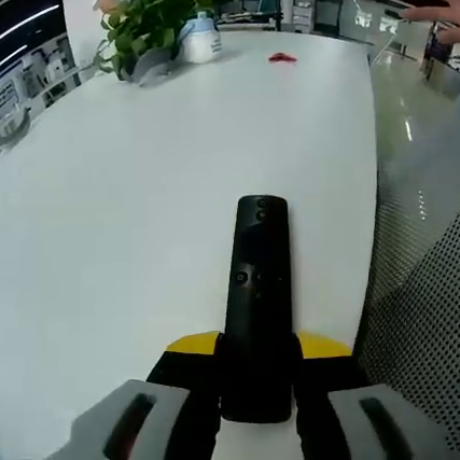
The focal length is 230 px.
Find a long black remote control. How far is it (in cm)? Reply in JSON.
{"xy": [255, 344], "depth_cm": 10.0}
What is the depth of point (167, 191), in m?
0.20
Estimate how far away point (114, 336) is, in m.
0.12
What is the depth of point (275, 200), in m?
0.15
